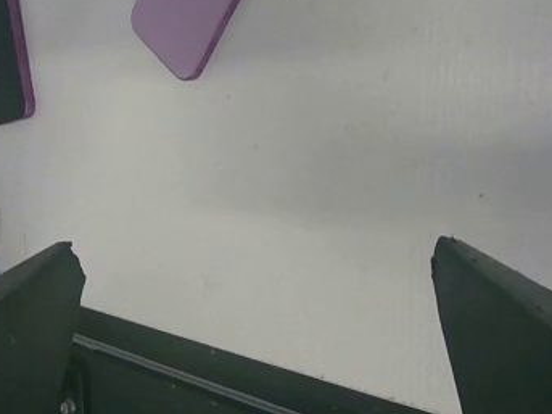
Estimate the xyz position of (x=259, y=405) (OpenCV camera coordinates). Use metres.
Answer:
(-0.010, 0.126, 0.405)

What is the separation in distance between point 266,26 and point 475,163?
0.14m

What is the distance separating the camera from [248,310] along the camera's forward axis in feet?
1.31

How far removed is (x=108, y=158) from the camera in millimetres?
457

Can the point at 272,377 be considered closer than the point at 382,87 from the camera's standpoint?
No

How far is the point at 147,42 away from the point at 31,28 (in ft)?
0.48

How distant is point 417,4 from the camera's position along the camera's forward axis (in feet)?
0.96

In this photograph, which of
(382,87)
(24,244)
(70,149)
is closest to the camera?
(382,87)

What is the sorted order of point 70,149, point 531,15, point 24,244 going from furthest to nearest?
point 24,244 → point 70,149 → point 531,15

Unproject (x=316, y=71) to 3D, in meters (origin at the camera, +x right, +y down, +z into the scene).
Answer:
(0.022, -0.073, 0.335)

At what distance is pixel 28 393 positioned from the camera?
0.11 m

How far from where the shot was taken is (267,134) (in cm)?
36.8

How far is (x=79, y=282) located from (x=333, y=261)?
0.741 ft

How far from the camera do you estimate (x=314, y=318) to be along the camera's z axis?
373 mm

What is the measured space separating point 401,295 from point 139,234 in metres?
0.20

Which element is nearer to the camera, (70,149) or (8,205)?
(70,149)

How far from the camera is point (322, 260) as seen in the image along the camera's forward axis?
36.3 cm

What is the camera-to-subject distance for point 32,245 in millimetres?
535

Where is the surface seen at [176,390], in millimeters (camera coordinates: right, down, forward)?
(-70, 129, 446)

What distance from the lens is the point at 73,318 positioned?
5.56 inches

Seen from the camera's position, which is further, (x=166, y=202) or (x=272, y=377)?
(x=166, y=202)

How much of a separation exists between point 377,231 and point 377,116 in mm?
62

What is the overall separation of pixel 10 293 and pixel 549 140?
23.4 cm
